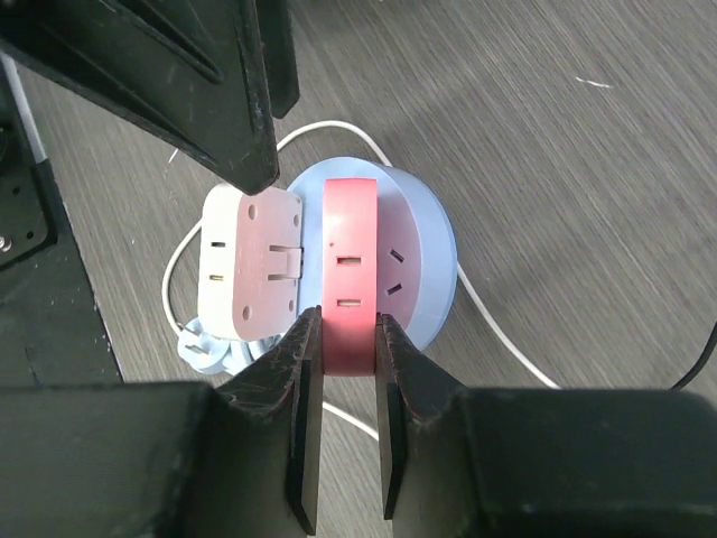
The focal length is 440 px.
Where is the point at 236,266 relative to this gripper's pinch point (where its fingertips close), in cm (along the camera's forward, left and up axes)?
(1.6, 4.4, 1.9)

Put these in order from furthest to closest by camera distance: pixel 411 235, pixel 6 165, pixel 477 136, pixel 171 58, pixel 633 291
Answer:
1. pixel 6 165
2. pixel 477 136
3. pixel 633 291
4. pixel 411 235
5. pixel 171 58

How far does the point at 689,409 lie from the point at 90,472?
44mm

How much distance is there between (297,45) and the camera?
1.063ft

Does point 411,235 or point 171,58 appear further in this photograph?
point 411,235

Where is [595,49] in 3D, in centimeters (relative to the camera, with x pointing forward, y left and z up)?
(28.6, -15.5, 14.4)

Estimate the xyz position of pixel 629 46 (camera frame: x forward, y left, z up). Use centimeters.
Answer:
(28.2, -17.5, 14.4)

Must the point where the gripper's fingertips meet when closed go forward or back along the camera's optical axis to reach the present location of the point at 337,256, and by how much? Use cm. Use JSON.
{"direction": "back", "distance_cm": 2.1}

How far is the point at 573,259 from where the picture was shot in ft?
0.873

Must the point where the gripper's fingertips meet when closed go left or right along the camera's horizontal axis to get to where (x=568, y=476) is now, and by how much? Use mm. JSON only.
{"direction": "right", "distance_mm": 17}

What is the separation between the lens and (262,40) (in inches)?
6.98

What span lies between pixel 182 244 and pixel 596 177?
28.0 cm

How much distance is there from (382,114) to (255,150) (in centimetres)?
19.1

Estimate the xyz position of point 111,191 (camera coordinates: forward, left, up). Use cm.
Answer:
(33.0, 18.9, 5.9)

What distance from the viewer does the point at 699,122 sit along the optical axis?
10.52 inches

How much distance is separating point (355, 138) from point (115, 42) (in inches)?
8.11

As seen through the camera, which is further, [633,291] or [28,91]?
[28,91]

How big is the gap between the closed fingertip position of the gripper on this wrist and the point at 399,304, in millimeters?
32

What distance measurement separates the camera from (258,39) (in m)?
0.114

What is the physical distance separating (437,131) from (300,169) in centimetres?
9.7

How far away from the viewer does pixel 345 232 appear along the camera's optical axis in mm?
129

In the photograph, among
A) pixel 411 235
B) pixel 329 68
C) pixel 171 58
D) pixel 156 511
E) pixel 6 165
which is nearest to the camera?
pixel 156 511

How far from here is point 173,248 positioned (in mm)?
313

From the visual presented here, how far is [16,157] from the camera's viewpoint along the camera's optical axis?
340 mm

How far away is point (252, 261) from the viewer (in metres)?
0.173

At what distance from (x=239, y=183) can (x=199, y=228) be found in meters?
0.190

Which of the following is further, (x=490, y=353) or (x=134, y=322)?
(x=134, y=322)
